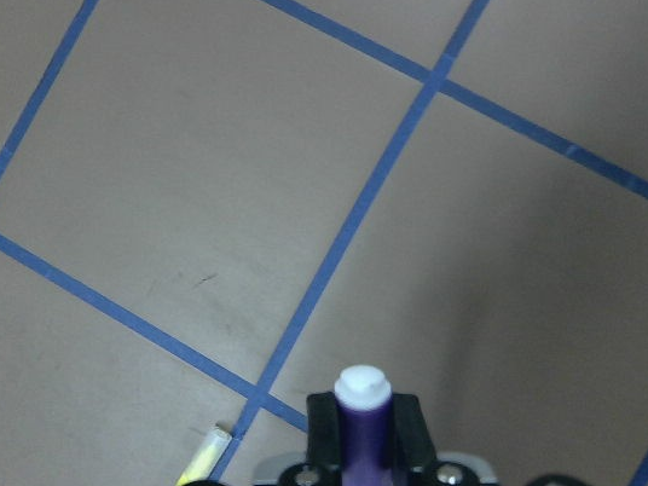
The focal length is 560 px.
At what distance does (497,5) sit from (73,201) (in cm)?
32.0

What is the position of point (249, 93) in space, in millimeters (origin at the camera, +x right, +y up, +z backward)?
(-51, 103, -383)

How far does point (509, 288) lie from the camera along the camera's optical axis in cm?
36.8

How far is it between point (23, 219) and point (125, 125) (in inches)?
3.90

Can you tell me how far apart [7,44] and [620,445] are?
50.0 cm

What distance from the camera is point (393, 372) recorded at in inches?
14.71

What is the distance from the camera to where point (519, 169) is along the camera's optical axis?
1.207ft

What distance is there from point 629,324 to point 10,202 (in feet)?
1.41

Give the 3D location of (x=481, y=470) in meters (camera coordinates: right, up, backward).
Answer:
(0.032, -0.046, -0.114)

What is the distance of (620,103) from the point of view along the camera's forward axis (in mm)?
363

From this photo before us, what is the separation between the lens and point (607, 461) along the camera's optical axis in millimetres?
362

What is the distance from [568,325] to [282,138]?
0.738 feet

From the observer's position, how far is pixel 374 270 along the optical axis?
375mm

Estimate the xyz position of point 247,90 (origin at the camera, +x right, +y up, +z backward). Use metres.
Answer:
(-0.053, 0.105, -0.383)

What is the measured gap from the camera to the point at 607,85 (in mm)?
363

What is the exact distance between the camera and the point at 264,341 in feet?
1.25

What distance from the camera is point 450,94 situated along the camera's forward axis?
0.37 m

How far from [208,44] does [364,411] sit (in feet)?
1.03
